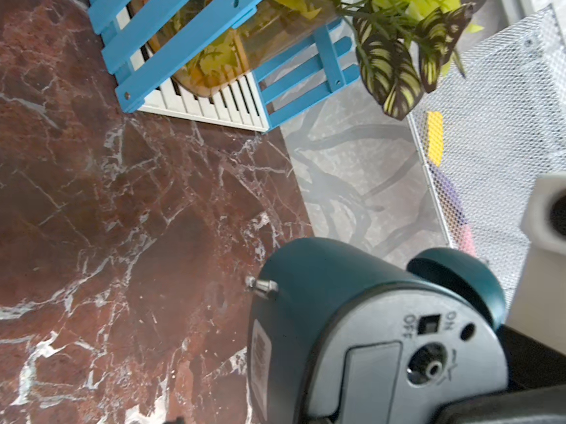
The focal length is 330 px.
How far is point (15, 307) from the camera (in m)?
0.197
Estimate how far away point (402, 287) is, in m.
0.089
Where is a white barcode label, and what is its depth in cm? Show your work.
Location: (261, 347)
Opposite edges: (259, 406), (261, 325)
Size in pixels = √((261 - 259)² + (406 - 325)²) = 81 px
Actual size ≈ 2.8 cm
Distance = focal length × actual size / size in pixels = 330 × 2.8 / 81 = 11.4 cm
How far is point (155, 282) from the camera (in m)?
0.287
